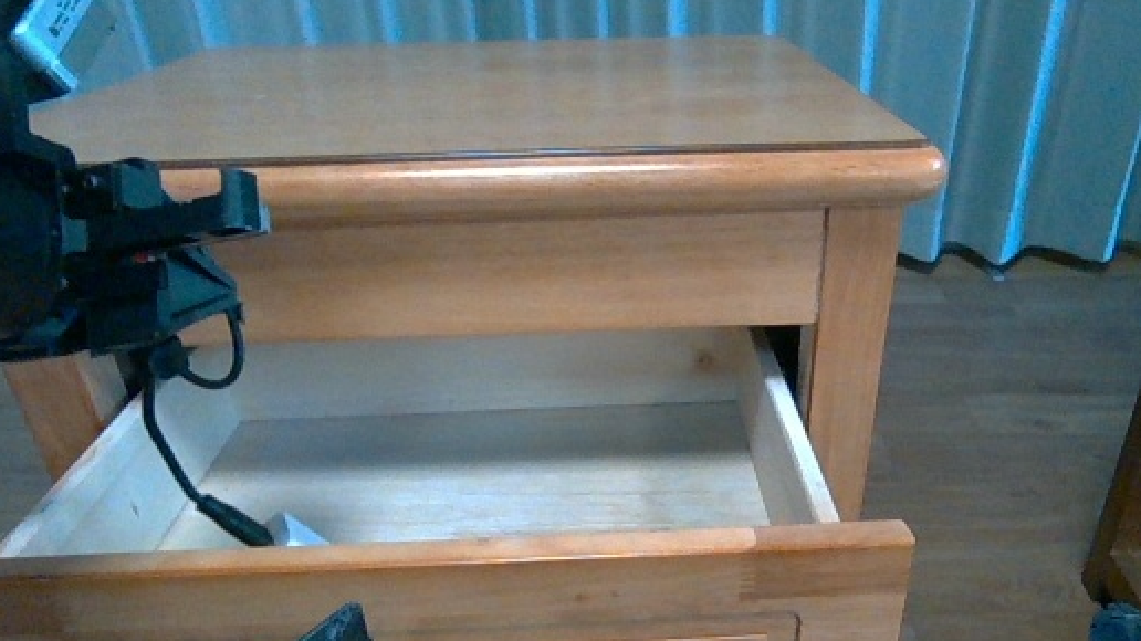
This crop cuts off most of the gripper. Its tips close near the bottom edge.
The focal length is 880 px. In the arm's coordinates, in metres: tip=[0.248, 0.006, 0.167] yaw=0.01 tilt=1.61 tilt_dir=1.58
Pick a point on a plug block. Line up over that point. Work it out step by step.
Plug block: pixel (297, 529)
Going straight down, the gripper lands: below the image
Error right in the image ≈ -0.187 m
Error up in the image ≈ 0.285 m
Image right, in the arm's axes = (cos(yaw), sin(yaw)) = (cos(0.01), sin(0.01)) = (1.000, 0.010)
Image up, in the arm's axes = (-sin(yaw), cos(yaw)) = (-0.010, 1.000)
Move = error right × image right + error up × image up = -0.187 × (1.000, 0.010) + 0.285 × (-0.010, 1.000) = (-0.190, 0.283) m
Goal = tip + move = (0.248, 0.006) + (-0.190, 0.283) = (0.058, 0.289) m
Length of the move = √((-0.190)² + 0.283²) = 0.341 m
Lined up before moving (within 0.02 m)? 0.341 ≥ 0.02, so no
